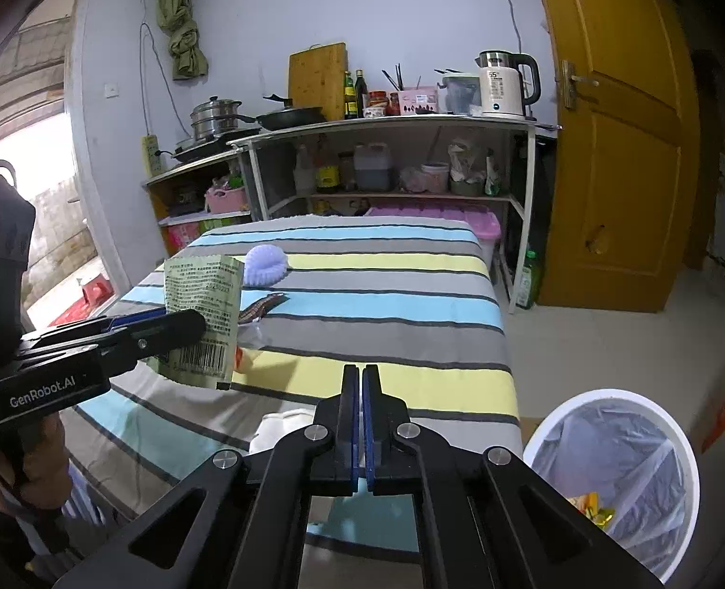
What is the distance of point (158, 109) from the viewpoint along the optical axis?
1054 mm

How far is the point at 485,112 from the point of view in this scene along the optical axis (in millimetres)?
724

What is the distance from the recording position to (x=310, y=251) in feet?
1.47

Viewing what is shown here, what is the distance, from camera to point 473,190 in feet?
3.60

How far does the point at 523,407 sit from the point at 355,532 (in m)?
0.80

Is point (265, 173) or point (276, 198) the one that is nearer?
point (265, 173)

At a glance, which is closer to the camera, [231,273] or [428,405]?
[231,273]

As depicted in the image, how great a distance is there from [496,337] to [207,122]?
1.44 metres

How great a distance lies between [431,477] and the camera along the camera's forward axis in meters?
0.06

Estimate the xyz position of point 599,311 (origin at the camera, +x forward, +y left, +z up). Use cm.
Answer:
(99.6, -108.0, -6.8)

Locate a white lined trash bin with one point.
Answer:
[609, 395]

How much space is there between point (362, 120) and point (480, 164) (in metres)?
0.56

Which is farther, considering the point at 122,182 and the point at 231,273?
the point at 122,182

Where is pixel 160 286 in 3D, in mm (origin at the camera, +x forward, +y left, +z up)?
(413, 347, 16)

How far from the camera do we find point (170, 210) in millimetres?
1302

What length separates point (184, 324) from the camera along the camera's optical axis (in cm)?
12.5

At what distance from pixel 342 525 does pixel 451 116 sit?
0.96 m

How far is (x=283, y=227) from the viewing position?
55.3 cm
